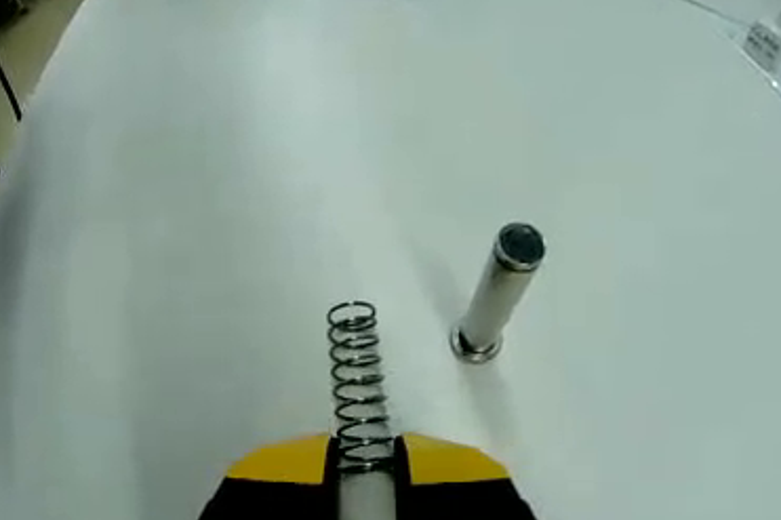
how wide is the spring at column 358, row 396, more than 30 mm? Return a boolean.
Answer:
False
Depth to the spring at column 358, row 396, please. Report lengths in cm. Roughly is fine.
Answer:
13
